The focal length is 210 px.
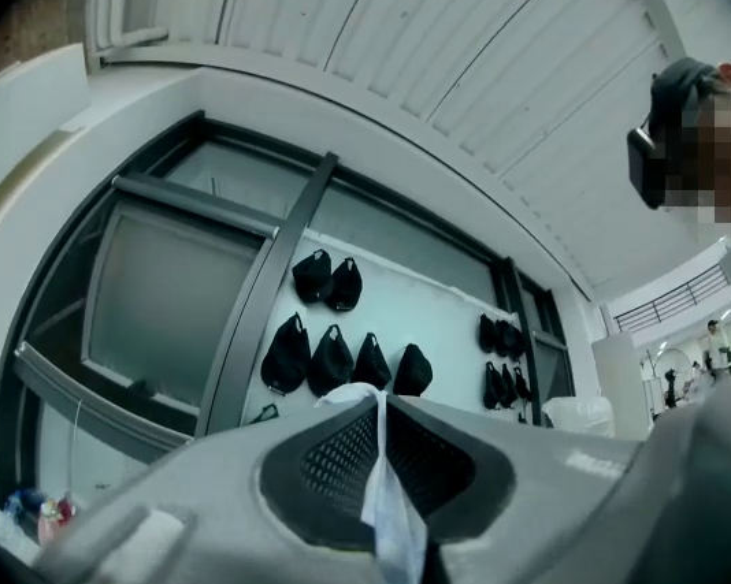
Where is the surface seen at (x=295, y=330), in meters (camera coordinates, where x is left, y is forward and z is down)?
(0.246, 0.698, 0.133)

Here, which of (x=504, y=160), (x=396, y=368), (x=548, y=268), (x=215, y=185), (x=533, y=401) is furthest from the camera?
(x=548, y=268)

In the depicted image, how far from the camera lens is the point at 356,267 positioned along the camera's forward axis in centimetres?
94.0

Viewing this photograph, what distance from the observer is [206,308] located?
70.9cm

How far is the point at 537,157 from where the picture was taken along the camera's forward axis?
1.087 meters

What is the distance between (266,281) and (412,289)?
714 mm

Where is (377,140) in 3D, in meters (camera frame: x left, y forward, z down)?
(-0.055, 1.030, -0.875)

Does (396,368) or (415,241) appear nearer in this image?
(396,368)

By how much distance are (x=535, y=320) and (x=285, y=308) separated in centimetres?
242.1

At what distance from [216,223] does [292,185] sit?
576mm

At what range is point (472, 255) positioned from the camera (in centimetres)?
162.8

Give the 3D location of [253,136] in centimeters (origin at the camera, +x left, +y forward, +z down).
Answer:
(70.1, 102.1, -95.6)

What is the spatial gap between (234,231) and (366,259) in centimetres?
61.2

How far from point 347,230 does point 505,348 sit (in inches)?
49.26

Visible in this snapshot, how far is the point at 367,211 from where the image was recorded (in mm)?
1318

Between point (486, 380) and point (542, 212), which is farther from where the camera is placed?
point (542, 212)

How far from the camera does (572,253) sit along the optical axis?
5.746 feet

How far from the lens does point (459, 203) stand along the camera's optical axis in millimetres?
1300

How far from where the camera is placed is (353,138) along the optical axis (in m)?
1.041

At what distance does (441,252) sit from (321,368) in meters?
1.225

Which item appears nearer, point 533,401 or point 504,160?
point 533,401

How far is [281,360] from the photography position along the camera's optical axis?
0.631 meters

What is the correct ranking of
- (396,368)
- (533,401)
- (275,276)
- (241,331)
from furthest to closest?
1. (533,401)
2. (396,368)
3. (275,276)
4. (241,331)
